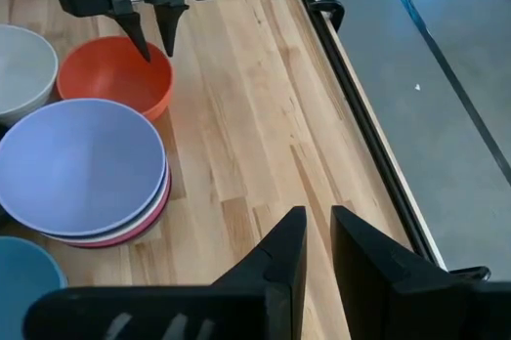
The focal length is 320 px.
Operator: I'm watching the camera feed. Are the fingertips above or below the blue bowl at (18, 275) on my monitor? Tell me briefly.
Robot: In the picture, the fingertips are above the blue bowl at (18, 275).
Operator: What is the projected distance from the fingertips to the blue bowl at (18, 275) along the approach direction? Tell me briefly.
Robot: Something like 0.198m.
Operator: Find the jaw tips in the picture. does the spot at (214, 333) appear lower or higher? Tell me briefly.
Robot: In the picture, the spot at (214, 333) appears lower than the jaw tips.
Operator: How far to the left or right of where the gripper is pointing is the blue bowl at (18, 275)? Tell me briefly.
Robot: My estimate is 0.330m to the left.
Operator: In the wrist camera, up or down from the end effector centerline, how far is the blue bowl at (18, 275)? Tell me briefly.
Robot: A correction of 0.191m down.
